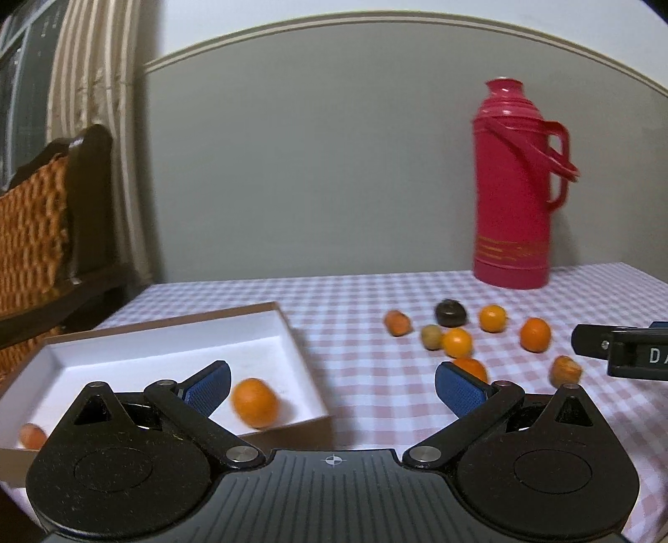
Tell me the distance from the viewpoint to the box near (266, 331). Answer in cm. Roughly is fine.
36 centimetres
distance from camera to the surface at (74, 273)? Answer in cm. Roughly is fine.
47 centimetres
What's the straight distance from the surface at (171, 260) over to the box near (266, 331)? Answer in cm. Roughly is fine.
45 centimetres
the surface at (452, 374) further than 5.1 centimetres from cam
Yes
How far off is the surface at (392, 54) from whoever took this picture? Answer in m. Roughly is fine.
0.49 metres
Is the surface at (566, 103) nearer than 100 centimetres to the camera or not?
Yes
